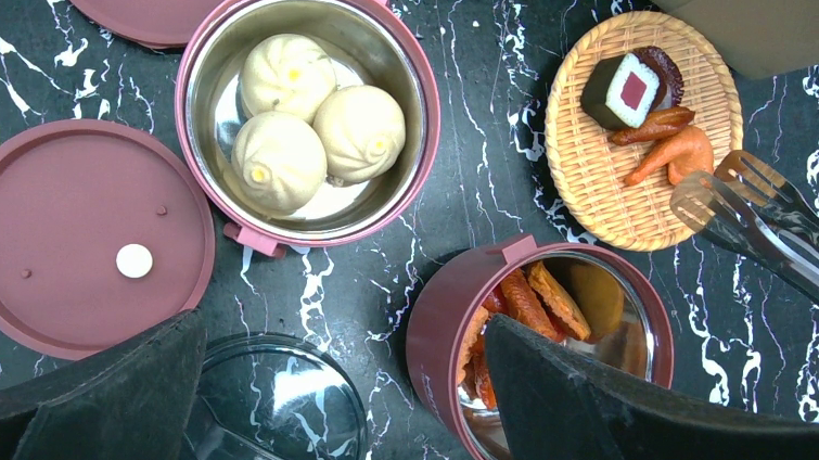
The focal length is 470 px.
which way to slide the maroon lid at pixel [156, 23] so it lines up with the gripper, left or right in the photo?

Right.

When the maroon lid at pixel [156, 23] is moved to the woven plate at pixel [622, 213], is the motion up or down in the image?

Down.

Picture the gripper moving 13 cm forward the way it points: would its fingertips end up past the maroon lid at pixel [156, 23]? Write 1 for yes and 0 for no.

0

Say right or left: where are the gripper jaws relative to the woven plate at pixel [622, 213] in the photo?

Left.

